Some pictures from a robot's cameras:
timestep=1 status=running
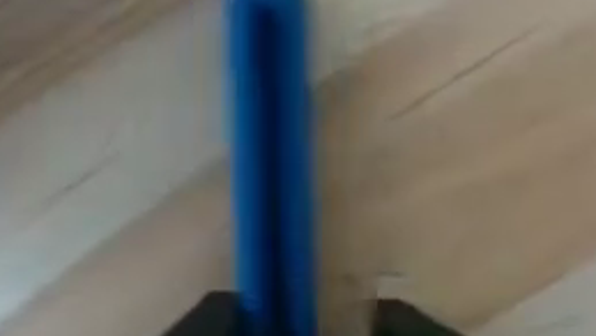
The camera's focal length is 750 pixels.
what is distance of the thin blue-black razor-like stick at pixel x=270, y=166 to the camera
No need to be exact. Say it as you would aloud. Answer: ten centimetres
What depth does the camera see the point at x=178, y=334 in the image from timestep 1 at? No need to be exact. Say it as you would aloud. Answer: nine centimetres
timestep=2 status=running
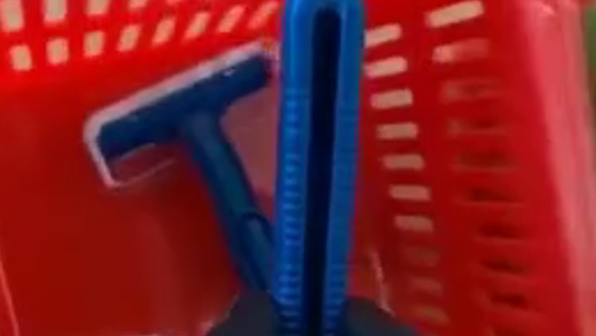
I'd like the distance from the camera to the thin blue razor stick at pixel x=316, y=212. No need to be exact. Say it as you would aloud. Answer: nine centimetres
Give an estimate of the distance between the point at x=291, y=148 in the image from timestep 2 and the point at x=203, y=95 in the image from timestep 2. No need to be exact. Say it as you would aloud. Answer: nine centimetres
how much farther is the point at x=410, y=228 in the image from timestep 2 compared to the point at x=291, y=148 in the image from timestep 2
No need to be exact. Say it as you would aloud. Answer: nine centimetres
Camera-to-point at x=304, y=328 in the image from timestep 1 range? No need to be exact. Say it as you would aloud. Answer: eleven centimetres
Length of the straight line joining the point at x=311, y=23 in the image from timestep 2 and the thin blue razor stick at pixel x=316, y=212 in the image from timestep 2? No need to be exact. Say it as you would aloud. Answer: two centimetres
